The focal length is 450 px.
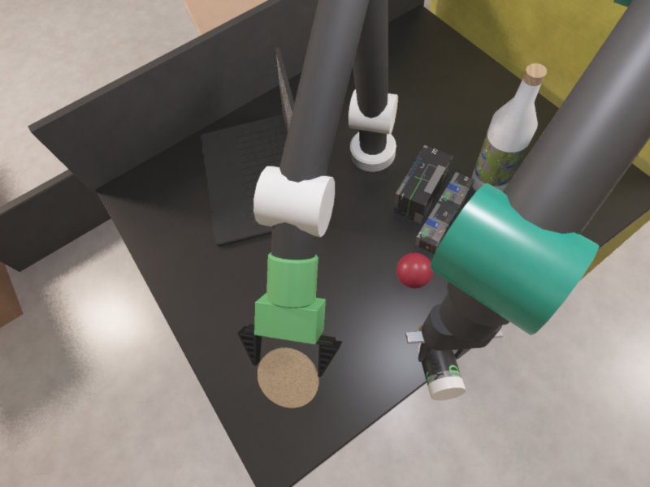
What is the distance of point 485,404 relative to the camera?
4.495 ft

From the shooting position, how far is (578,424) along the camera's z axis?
1323 millimetres

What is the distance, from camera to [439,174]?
34.73 inches

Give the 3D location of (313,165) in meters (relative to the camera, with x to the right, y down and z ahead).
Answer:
(-0.014, -0.094, 0.534)

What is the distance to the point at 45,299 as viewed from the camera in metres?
1.666

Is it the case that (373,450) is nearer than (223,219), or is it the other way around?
(223,219)

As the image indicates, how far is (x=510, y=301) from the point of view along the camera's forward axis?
1.342ft

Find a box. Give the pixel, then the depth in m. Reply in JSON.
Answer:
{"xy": [422, 183], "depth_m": 0.875}

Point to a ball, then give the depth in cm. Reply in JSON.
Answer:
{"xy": [414, 270], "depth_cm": 80.6}

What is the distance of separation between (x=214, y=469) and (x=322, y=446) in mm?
775

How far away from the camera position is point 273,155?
1016 mm

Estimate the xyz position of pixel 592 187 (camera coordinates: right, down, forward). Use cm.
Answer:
(23.8, -5.0, 39.7)

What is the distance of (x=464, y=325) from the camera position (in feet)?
1.641

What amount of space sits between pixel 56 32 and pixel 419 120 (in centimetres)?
226.9

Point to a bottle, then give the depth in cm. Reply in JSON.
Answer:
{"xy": [442, 374], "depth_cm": 59.8}

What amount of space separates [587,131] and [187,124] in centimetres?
88.1

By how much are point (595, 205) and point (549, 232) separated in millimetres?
51

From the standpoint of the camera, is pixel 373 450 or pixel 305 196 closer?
pixel 305 196

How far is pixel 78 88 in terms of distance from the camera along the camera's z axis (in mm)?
2154

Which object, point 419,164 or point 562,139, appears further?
point 419,164
